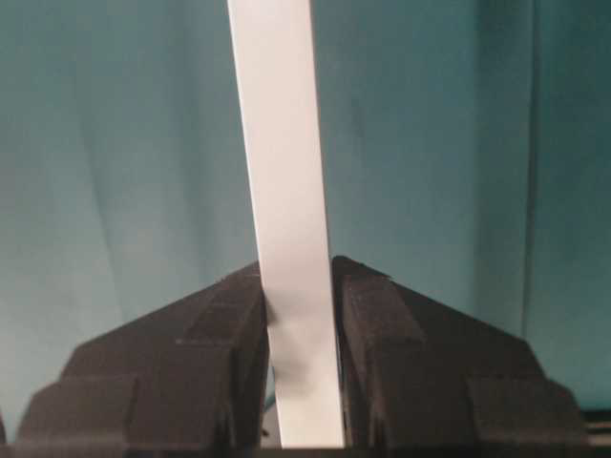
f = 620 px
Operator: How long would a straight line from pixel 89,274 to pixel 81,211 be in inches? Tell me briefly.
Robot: 2.2 in
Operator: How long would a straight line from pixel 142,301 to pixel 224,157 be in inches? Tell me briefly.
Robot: 5.7 in
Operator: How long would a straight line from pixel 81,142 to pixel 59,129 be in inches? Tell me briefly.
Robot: 0.7 in
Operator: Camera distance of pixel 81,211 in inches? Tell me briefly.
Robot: Maybe 19.5 in.
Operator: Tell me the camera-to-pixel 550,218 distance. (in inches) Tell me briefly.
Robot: The depth is 17.4 in.
